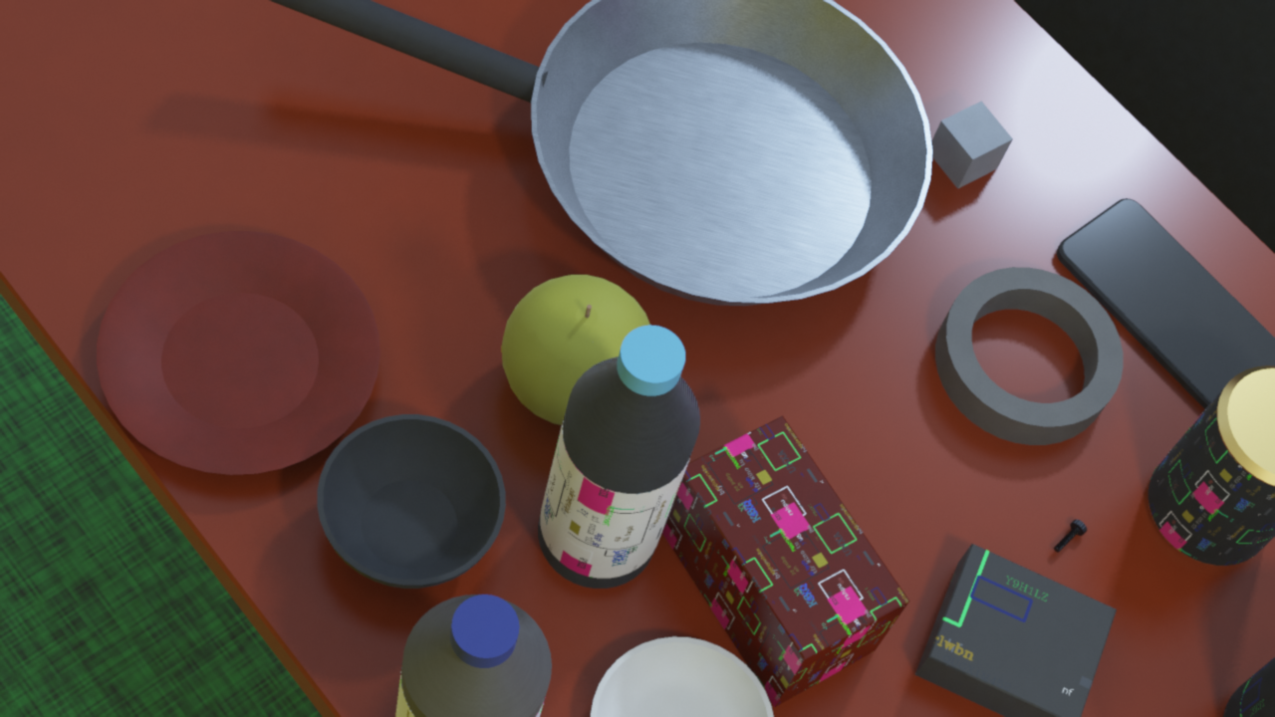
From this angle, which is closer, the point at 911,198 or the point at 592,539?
the point at 592,539

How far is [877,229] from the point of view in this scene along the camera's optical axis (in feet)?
3.922

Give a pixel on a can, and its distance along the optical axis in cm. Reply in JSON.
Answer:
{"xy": [1221, 476], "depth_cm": 107.0}

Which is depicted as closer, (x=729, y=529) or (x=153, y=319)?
(x=729, y=529)

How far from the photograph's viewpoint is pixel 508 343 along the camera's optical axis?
3.564 feet

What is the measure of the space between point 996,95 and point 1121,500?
285mm

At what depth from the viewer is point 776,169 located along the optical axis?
1.225 metres

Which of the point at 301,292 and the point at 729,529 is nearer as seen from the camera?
the point at 729,529

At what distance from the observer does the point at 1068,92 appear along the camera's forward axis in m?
1.293

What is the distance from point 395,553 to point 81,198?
284mm

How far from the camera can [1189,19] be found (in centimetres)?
143.0

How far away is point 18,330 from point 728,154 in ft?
3.769

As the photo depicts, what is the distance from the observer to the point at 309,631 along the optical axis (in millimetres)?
1046

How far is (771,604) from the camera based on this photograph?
3.315 feet

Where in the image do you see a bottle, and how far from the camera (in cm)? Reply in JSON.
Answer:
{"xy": [619, 461], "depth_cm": 95.4}

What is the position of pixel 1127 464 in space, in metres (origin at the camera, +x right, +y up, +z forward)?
(0.283, -0.061, 1.165)

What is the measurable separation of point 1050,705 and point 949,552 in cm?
10.8

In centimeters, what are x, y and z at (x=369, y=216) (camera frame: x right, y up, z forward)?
(-15.6, 8.3, 117.2)

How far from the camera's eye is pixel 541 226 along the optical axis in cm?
118.6
